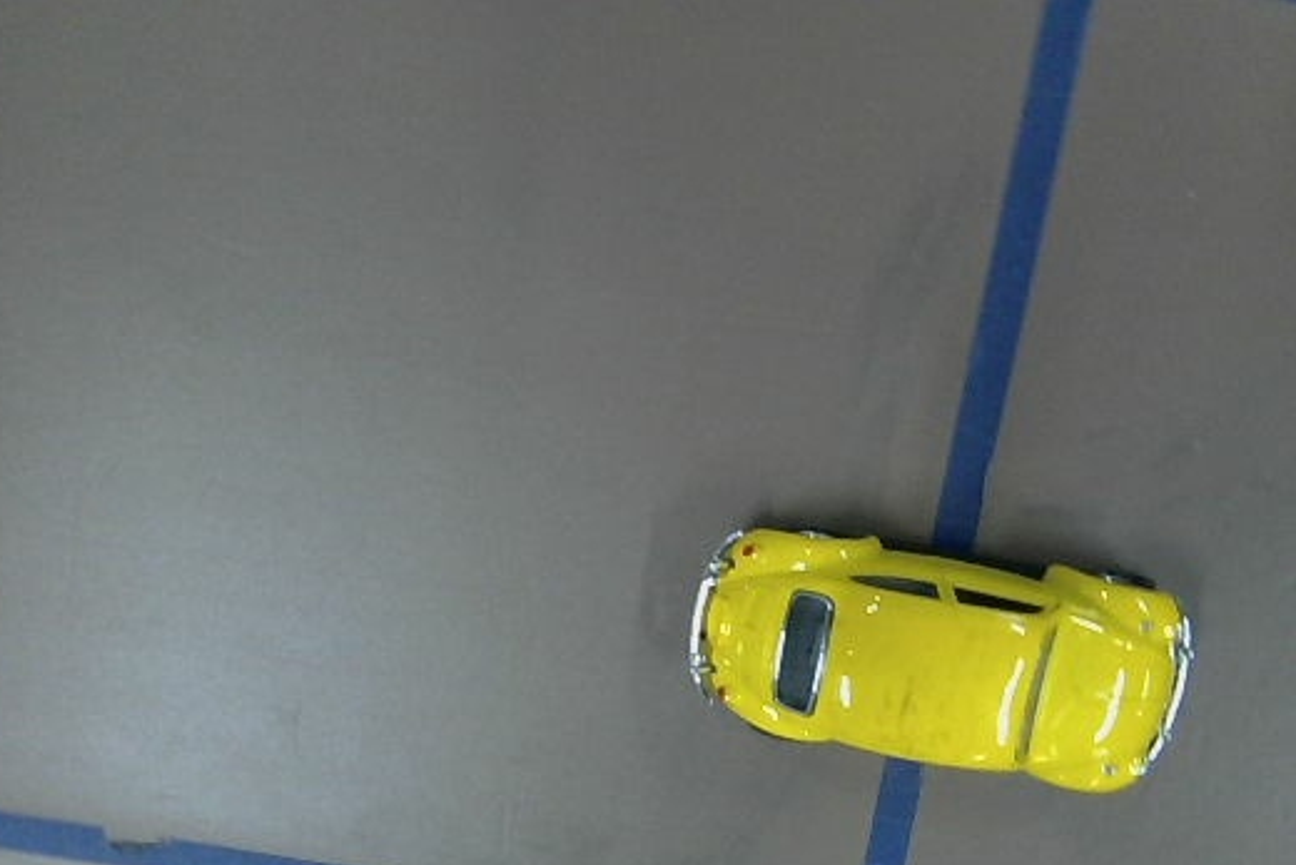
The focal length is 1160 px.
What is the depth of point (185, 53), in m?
0.246
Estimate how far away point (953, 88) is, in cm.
24.8
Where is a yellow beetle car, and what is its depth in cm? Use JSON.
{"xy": [861, 644], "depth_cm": 24.2}
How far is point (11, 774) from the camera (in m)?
0.283
